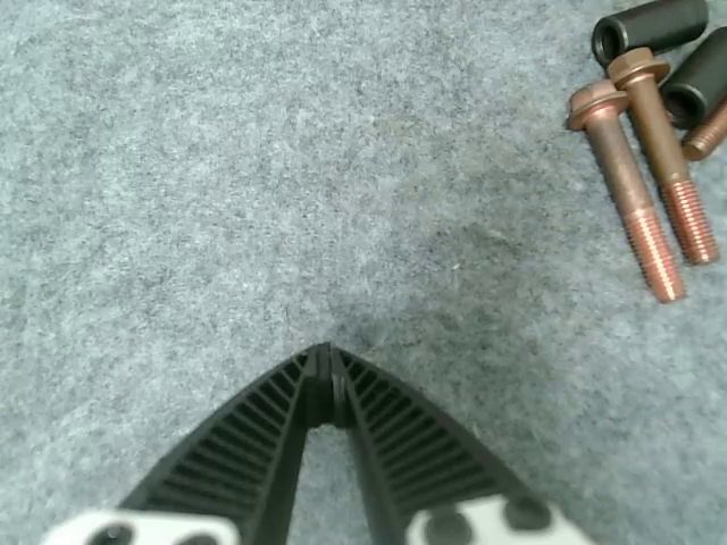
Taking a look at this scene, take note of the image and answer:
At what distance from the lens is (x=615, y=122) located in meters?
0.170

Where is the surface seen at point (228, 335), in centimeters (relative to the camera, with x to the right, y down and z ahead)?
(-4.2, 2.0, 16.2)

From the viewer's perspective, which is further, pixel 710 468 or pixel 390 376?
pixel 710 468

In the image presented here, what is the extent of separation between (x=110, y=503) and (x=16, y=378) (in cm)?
5.0

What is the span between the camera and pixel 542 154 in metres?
0.180

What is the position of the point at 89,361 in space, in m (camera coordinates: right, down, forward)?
(-0.085, 0.028, 0.160)

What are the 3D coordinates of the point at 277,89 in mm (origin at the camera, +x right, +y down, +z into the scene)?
(-31, -67, 189)

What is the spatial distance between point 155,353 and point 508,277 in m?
0.115

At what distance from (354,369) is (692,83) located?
0.479 feet

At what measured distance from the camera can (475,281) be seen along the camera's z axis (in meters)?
0.167

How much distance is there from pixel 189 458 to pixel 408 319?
0.087 metres

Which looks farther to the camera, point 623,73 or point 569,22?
point 569,22

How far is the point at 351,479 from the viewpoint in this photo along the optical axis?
0.148 metres

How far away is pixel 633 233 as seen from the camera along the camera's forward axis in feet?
0.542

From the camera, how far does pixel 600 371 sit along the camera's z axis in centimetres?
15.8

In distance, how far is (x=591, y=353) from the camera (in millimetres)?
159

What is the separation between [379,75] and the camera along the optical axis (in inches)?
7.48

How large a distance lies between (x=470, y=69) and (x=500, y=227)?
6.3 centimetres

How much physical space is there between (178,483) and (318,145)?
4.97 inches

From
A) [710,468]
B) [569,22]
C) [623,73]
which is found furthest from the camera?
[569,22]

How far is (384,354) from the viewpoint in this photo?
160 millimetres

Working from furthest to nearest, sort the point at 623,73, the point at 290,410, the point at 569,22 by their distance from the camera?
the point at 569,22 → the point at 623,73 → the point at 290,410
